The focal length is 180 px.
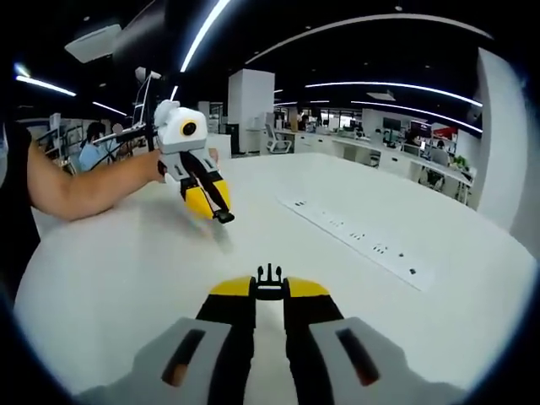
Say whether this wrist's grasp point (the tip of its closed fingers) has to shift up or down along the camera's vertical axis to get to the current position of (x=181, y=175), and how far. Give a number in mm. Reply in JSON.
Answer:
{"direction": "up", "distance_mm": 93}

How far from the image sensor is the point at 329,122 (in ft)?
15.942

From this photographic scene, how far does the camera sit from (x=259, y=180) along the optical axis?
0.464 meters

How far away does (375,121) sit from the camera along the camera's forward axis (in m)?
4.280

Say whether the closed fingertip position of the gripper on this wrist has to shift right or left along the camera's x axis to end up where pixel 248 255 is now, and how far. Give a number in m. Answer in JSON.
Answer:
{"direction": "left", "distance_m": 0.036}

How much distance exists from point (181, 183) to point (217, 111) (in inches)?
235.72

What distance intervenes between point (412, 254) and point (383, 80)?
498.1 cm

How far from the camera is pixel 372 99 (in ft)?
13.669

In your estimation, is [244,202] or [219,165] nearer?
[244,202]

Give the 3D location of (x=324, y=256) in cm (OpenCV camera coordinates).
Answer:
(6.7, 6.7, 20.1)

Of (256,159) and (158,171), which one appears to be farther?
(256,159)

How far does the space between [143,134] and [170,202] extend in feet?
1.930

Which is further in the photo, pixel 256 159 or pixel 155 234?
pixel 256 159

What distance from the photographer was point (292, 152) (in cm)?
327.3

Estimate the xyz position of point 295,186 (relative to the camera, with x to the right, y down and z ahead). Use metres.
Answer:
(0.063, -0.035, 0.422)

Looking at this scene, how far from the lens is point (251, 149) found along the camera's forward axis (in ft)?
15.088

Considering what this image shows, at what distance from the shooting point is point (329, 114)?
488.9 cm

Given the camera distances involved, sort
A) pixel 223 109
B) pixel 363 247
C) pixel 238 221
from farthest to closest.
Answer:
pixel 223 109, pixel 238 221, pixel 363 247

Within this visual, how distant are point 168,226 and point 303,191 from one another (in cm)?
28.3

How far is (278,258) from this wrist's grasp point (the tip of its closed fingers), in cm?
7.3

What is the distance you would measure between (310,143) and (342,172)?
7.713 ft

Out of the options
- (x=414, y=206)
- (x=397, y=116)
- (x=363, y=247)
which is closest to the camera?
(x=363, y=247)

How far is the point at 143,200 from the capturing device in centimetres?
33.9

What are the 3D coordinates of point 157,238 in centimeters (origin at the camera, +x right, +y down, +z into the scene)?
(-16.6, 5.4, 22.1)

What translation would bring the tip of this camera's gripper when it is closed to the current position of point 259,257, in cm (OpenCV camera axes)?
(-2.3, 1.1, 7.4)

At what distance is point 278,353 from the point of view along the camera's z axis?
0.098 metres

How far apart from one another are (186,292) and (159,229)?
0.463ft
